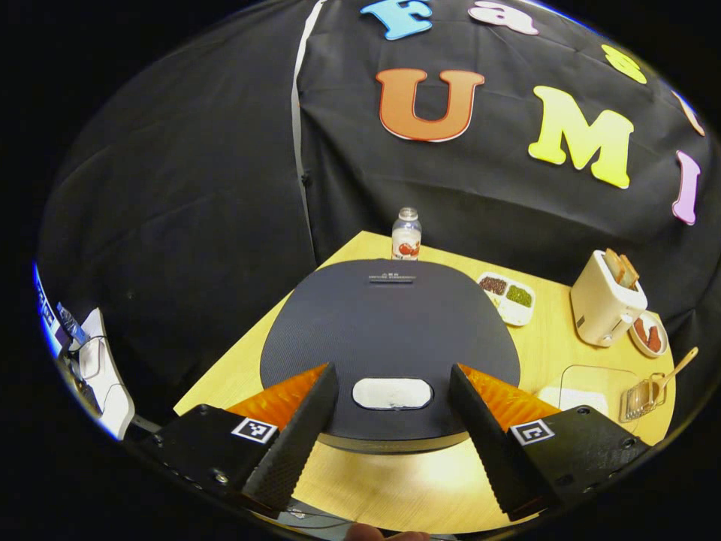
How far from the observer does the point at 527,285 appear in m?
0.49

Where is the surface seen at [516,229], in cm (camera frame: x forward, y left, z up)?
(57.0, -43.9, 13.7)

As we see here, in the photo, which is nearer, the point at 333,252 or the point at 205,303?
the point at 205,303

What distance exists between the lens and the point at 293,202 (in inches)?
32.69

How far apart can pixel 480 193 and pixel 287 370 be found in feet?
2.14

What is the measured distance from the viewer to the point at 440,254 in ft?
2.09

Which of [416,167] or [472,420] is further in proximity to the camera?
[416,167]

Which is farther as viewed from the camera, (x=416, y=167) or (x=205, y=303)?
(x=205, y=303)

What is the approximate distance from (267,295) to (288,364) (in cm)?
82.0

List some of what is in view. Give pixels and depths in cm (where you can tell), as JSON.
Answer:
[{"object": "rice cooker", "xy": [390, 339], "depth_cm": 18.8}, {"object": "wooden spoon", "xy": [686, 359]}, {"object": "counter", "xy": [405, 480]}, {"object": "pale button", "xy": [392, 392]}, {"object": "chopstick holder", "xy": [638, 402]}]

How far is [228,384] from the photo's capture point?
0.31 meters

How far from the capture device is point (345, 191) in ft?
2.58

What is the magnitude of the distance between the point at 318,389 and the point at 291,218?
0.83 m

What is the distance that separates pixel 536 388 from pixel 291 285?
3.084ft

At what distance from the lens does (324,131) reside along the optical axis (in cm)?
65.8

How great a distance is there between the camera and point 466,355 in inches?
6.49

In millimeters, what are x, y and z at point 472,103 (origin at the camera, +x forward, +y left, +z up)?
(443, -273, 522)

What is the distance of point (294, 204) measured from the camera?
84.0 cm
